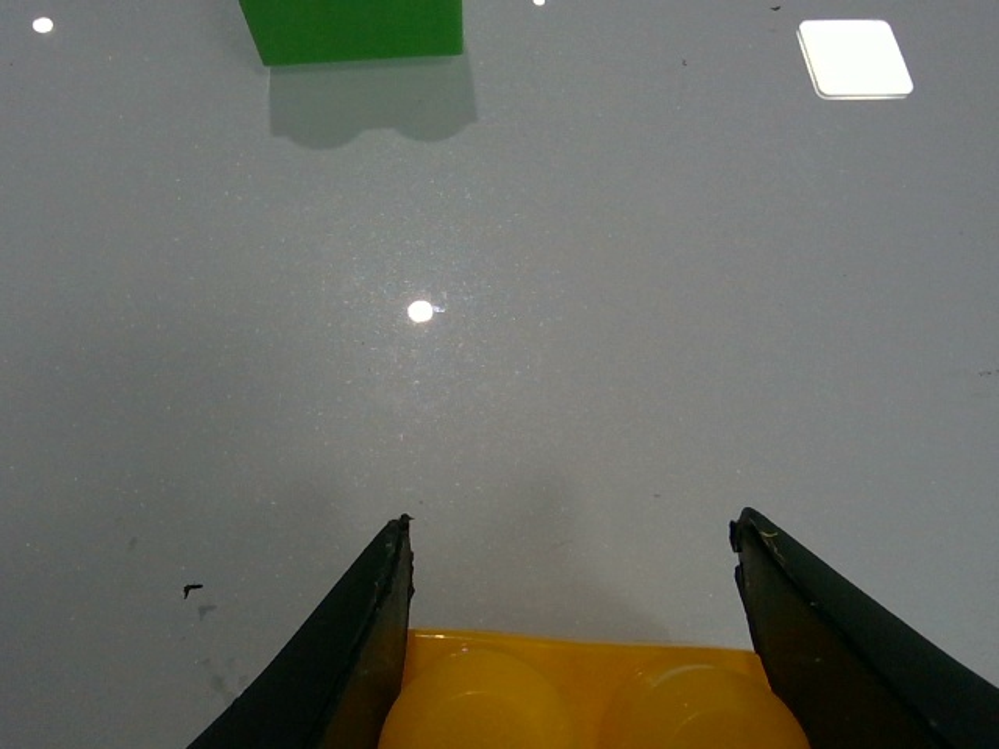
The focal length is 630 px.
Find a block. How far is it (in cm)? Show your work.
Location: (587, 696)
Edges: (401, 689), (771, 689)
Apparent span = 771 - 401 = 370 px
Actual span: about 4.7 cm
Depth = focal length * actual span / apparent span = 630 * 4.7 / 370 = 8.0 cm
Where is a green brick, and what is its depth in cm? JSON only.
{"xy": [353, 30], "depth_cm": 18.6}
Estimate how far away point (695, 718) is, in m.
0.072
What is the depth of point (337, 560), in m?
0.140
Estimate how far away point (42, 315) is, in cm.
16.1
